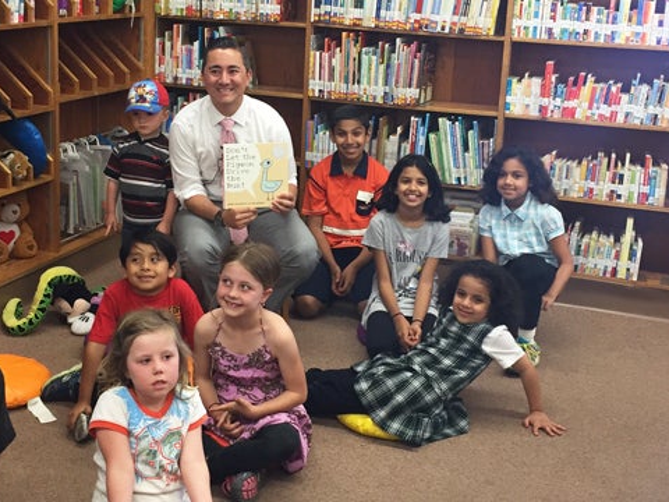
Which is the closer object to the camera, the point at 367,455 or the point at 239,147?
the point at 367,455

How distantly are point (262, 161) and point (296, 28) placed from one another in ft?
5.39

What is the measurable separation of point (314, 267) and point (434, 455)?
43.0 inches

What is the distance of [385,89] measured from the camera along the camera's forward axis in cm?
492

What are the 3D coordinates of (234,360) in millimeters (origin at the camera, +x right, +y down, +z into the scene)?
(-296, 325, 3068)

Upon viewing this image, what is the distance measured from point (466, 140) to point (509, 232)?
0.83 m

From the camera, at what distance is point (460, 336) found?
3.46 m

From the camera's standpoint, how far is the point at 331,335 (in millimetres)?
4310

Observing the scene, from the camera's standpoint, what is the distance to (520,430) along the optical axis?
11.5ft

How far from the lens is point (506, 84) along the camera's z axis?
188 inches

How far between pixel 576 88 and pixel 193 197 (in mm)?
1858

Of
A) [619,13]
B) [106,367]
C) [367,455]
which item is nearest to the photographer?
[106,367]

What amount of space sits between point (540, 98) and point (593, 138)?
0.43 m

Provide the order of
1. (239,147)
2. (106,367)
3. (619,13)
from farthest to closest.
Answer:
(619,13) > (239,147) > (106,367)

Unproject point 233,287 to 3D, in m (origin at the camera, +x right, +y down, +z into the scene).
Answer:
(-0.29, 0.10, 2.93)

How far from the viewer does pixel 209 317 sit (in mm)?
3064

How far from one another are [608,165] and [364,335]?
1.47 meters

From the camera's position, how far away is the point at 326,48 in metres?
4.98

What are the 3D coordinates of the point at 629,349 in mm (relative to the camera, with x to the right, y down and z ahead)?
(1214, 405, 4309)

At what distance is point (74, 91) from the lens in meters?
4.82

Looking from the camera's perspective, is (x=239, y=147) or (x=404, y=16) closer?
(x=239, y=147)

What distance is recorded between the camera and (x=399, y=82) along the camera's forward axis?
4906 millimetres
